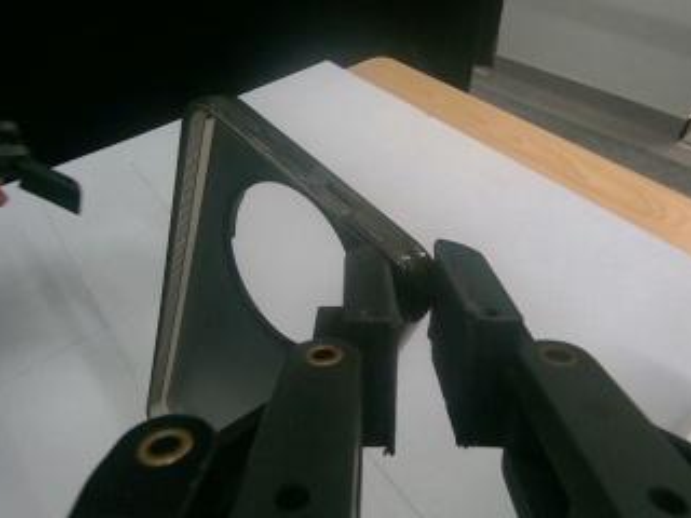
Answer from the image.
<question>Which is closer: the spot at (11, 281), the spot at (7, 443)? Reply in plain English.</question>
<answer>Between the spot at (11, 281) and the spot at (7, 443), the one that comes first in depth is the spot at (7, 443).</answer>
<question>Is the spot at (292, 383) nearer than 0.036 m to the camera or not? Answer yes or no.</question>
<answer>No.</answer>
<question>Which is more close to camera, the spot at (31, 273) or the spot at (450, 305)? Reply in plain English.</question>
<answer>Comparing how far the spot at (31, 273) and the spot at (450, 305) are from the camera, the nearer is the spot at (450, 305).</answer>
